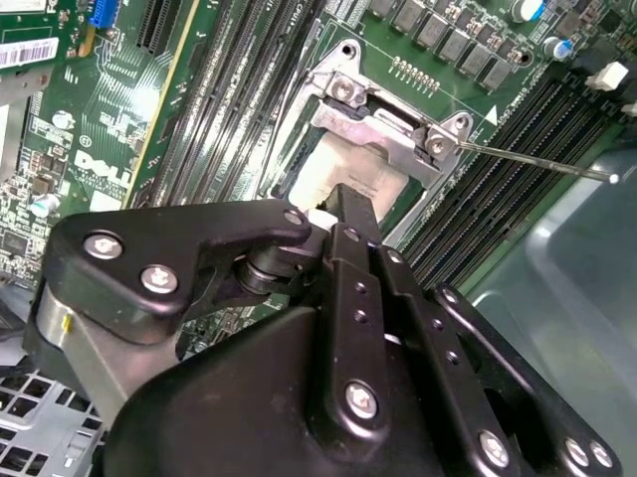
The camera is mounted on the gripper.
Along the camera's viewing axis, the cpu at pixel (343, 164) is 17.0 cm out.
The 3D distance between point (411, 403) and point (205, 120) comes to 13.7 cm.
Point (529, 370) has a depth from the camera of 10.5 cm.
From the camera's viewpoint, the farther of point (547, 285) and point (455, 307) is point (547, 285).
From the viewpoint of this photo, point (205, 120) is 16.6 cm away.
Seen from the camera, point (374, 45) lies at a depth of 15.3 cm.
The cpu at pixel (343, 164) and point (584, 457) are 12.6 cm apart.
